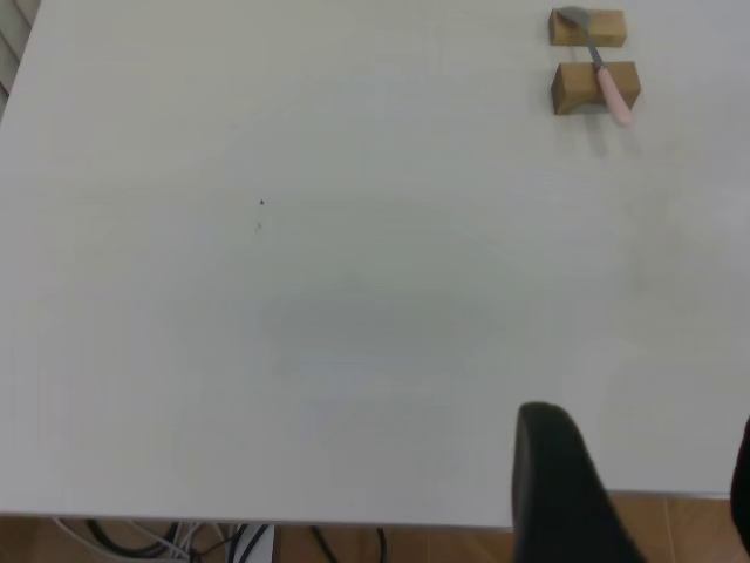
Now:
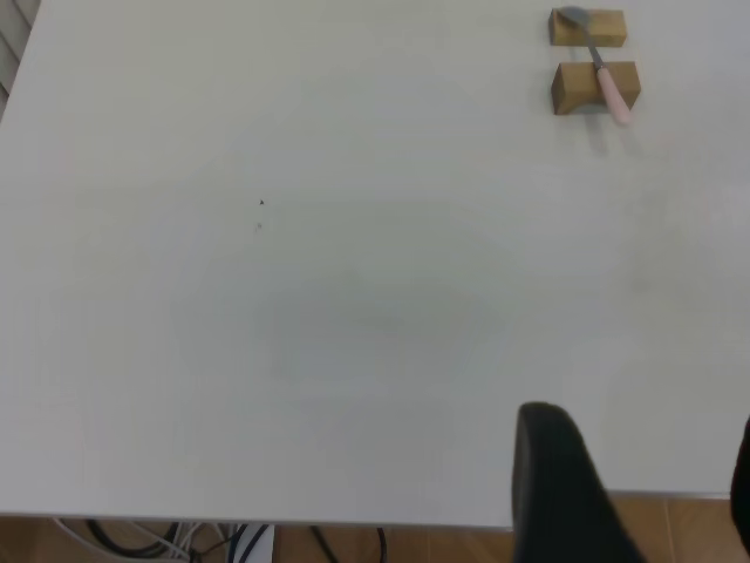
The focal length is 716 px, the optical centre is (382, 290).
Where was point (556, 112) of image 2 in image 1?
[555, 112]
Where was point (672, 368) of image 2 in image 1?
[671, 369]
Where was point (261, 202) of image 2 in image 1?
[261, 201]
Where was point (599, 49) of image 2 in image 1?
[599, 49]
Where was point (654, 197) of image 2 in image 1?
[654, 197]
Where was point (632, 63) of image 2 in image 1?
[631, 64]
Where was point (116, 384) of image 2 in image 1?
[115, 383]
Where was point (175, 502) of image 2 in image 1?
[173, 502]
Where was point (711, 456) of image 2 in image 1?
[711, 457]
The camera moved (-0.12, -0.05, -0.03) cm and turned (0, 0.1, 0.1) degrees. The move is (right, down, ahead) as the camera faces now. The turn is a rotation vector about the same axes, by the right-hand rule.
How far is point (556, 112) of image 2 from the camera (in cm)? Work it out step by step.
Same point in image 1: (555, 112)
Lens distortion: small
Corrected for the turn = (555, 112) rotated by (0, -0.1, -0.1) degrees = (553, 112)
Disparity in x = 553 - 556 = -3 px, too small to triangulate
Depth by eye ≈ 58.5 cm
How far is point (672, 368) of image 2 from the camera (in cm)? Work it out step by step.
Same point in image 1: (671, 369)
Lens distortion: small
Corrected for the turn = (671, 369) rotated by (0, -0.1, -0.1) degrees = (670, 368)
Disparity in x = 670 - 672 = -2 px, too small to triangulate
Depth by eye ≈ 49.2 cm
